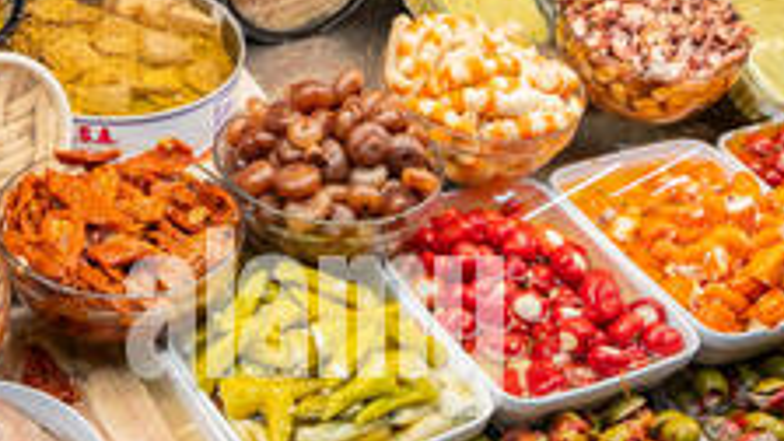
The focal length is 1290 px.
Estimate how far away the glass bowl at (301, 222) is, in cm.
85.2
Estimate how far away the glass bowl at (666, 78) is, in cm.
101.6
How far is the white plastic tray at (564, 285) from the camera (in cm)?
87.9
